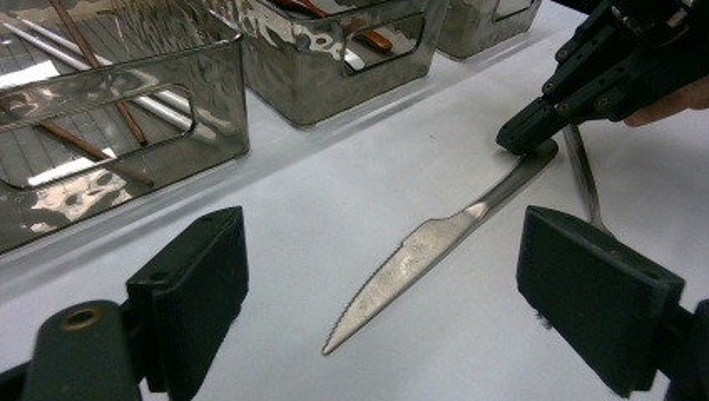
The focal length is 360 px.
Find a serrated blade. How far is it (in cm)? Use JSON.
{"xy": [393, 279], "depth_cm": 18.6}
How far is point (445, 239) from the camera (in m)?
0.208
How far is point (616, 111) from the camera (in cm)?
20.8
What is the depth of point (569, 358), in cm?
16.9
